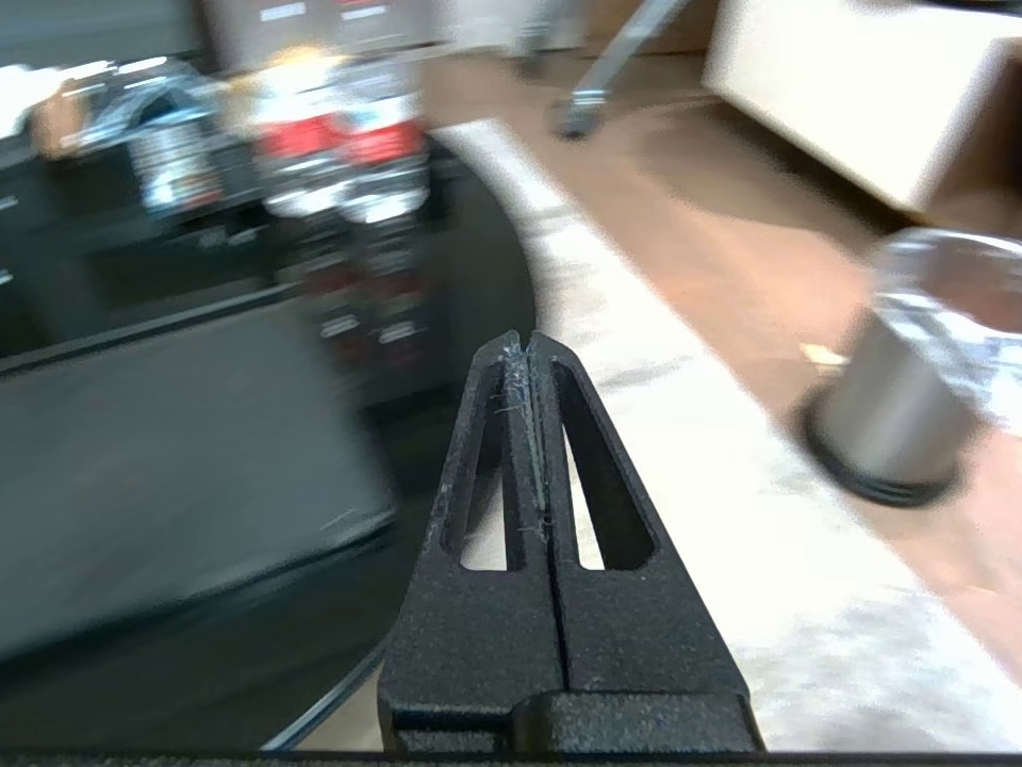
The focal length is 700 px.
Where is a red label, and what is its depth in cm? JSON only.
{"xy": [306, 136], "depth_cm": 60.0}
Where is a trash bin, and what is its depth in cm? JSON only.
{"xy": [1001, 339], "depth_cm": 72.0}
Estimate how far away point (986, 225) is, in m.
1.15
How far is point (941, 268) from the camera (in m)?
0.88
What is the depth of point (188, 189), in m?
0.69
